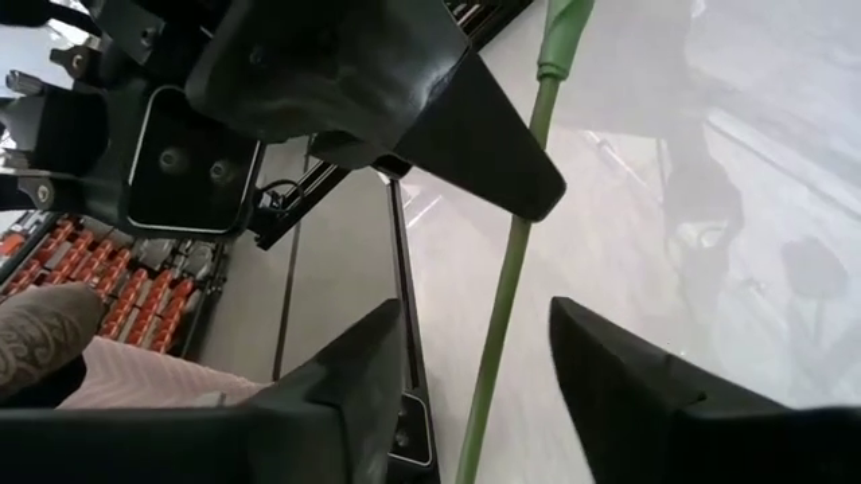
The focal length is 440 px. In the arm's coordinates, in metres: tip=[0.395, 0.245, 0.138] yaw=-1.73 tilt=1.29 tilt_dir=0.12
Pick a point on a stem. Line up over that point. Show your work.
Stem: pixel (511, 269)
Spot straight below the gripper: (691, 468)
Gap right in the picture: about 0.016 m, after correcting for the viewing angle (in raw pixels, the point is left of the landing spot)
Gap up in the picture: about 0.002 m
Picture right, in the arm's axes = (cos(yaw), sin(yaw)) = (cos(-1.73), sin(-1.73)) = (-0.159, -0.987)
Picture up, in the arm's axes = (-sin(yaw), cos(yaw)) = (0.987, -0.159)
Move = gap right * picture right + gap up * picture up = 0.016 * (-0.159, -0.987) + 0.002 * (0.987, -0.159) = (-0.001, -0.016) m
Goal = tip + move = (0.395, 0.245) + (-0.001, -0.016) = (0.394, 0.229) m
Length of the move = sqrt((-0.001)^2 + (-0.016)^2) = 0.016 m
Lined up before moving (within 0.02 m)? 0.016 < 0.02, so yes
